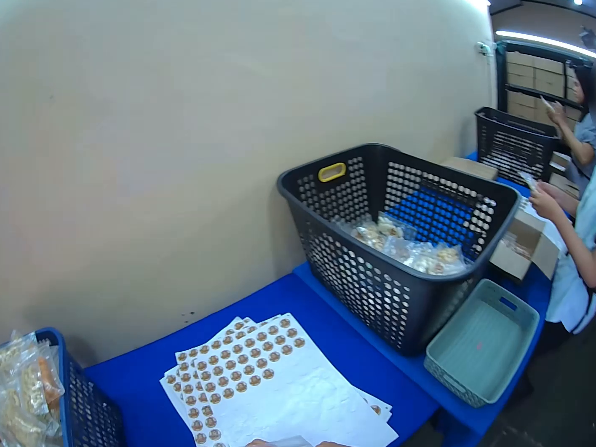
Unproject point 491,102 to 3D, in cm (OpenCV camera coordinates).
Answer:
(152.5, -90.7, 142.1)

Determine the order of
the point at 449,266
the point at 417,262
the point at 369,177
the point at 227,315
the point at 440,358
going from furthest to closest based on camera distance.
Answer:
the point at 369,177 > the point at 227,315 > the point at 417,262 > the point at 449,266 > the point at 440,358

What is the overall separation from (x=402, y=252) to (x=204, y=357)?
67.9 centimetres

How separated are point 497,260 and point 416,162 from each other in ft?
1.267

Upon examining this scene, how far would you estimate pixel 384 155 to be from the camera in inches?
32.07

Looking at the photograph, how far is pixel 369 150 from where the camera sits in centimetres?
82.0

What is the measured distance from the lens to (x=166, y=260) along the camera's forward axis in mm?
646

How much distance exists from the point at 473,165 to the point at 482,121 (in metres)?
0.290

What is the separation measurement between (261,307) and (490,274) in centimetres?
71.6

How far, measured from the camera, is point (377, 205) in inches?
35.64

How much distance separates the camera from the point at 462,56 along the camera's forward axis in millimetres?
1101

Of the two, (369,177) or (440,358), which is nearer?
(440,358)

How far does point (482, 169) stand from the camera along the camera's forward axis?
127.9 centimetres

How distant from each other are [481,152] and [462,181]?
84.0 centimetres

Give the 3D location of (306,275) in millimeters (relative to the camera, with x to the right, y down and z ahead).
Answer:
(28, 167, 814)

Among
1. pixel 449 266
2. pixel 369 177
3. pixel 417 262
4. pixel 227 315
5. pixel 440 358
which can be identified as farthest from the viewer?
pixel 369 177

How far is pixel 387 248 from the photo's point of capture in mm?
818

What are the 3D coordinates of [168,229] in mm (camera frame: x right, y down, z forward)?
(-347, 19, 632)

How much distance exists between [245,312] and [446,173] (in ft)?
2.404

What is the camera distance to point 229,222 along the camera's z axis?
0.706 meters

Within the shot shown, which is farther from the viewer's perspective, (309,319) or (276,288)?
(276,288)

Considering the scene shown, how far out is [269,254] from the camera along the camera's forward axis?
810 mm

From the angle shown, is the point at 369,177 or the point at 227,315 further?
the point at 369,177
